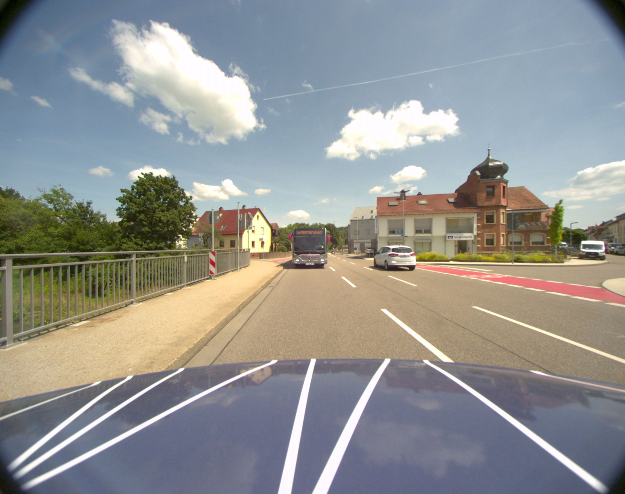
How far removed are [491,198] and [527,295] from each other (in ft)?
87.7

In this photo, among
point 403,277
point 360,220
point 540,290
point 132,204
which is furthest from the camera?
point 360,220

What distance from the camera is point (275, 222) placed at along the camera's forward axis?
5979 centimetres

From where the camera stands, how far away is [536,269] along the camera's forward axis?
1498 centimetres

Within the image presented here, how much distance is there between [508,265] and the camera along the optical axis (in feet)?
56.3

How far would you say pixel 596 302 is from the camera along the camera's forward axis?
235 inches

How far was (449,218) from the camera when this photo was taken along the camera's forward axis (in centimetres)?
2872

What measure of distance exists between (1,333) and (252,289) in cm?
552

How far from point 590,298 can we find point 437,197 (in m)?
29.1

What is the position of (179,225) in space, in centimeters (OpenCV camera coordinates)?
(-1649, -289, 2688)

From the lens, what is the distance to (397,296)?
7.14 metres

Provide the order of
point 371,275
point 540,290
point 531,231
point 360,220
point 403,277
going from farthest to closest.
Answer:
point 360,220 → point 531,231 → point 371,275 → point 403,277 → point 540,290

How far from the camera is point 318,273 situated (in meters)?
14.0

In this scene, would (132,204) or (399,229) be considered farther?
(399,229)

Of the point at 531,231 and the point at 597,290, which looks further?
the point at 531,231

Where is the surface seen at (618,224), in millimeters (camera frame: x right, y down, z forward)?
(77380, -6393, 55729)

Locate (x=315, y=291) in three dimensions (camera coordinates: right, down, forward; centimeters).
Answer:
(9, 158, 826)

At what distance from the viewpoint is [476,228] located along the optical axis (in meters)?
27.9

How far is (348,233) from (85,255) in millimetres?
55505

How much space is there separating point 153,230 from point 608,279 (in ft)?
118

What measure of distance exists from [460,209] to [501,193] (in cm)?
477

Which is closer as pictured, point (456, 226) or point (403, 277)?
point (403, 277)

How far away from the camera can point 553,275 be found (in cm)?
1178
